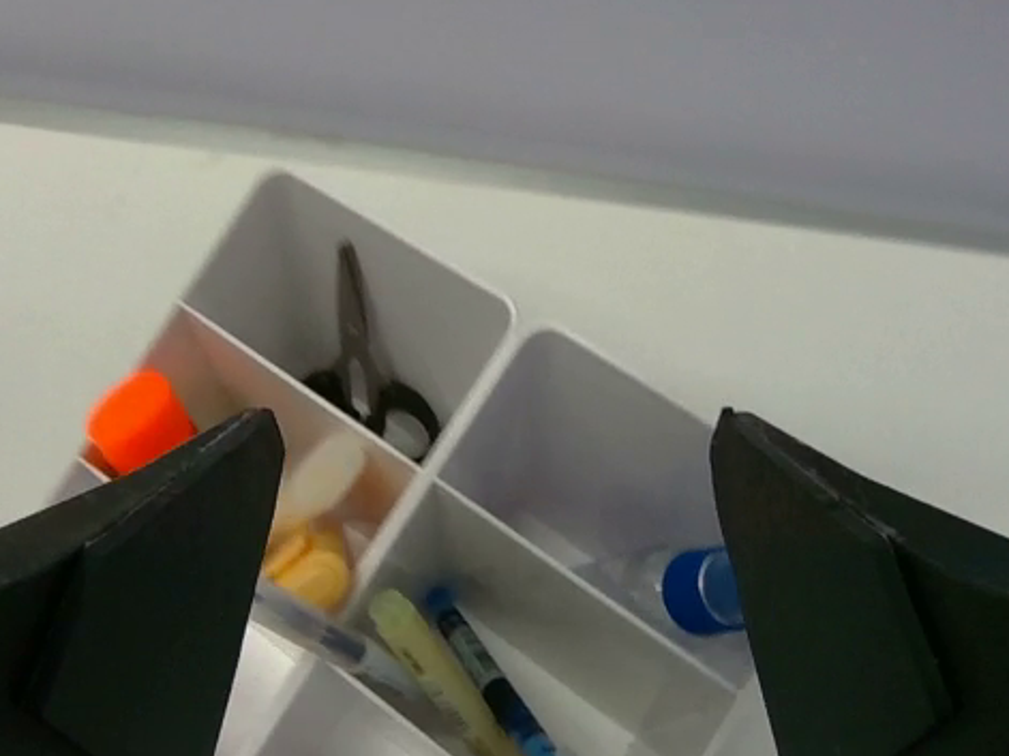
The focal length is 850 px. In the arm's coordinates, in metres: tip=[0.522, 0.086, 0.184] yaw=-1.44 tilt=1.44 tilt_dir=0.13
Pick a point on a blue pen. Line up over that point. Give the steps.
Blue pen: at (513, 714)
Where the gripper would land: (469, 633)
Offset right in the image ≈ 0.012 m
Offset up in the image ≈ -0.028 m
Image right, in the arm's axes = (cos(yaw), sin(yaw)) = (cos(-1.44), sin(-1.44)) = (0.130, -0.991)
Image up, in the arm's axes = (-sin(yaw), cos(yaw)) = (0.991, 0.130)
Move = offset right · image right + offset up · image up = 0.012 · (0.130, -0.991) + (-0.028) · (0.991, 0.130) = (-0.026, -0.016) m
New position = tip + move = (0.522, 0.086) + (-0.026, -0.016) = (0.496, 0.070) m
Length of the move = √((-0.026)² + (-0.016)²) = 0.031 m
Lined up before moving (within 0.02 m)? 0.031 ≥ 0.02, so no
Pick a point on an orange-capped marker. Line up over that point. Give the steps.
Orange-capped marker: at (138, 420)
Where the gripper would land: (469, 633)
Offset right in the image ≈ -0.097 m
Offset up in the image ≈ 0.040 m
Image right, in the arm's axes = (cos(yaw), sin(yaw)) = (cos(-1.44), sin(-1.44)) = (0.130, -0.991)
Image up, in the arm's axes = (-sin(yaw), cos(yaw)) = (0.991, 0.130)
Move = offset right · image right + offset up · image up = -0.097 · (0.130, -0.991) + 0.040 · (0.991, 0.130) = (0.027, 0.101) m
New position = tip + move = (0.522, 0.086) + (0.027, 0.101) = (0.549, 0.187) m
Length of the move = √(0.027² + 0.101²) = 0.105 m
Lined up before moving (within 0.02 m)? 0.105 ≥ 0.02, so no
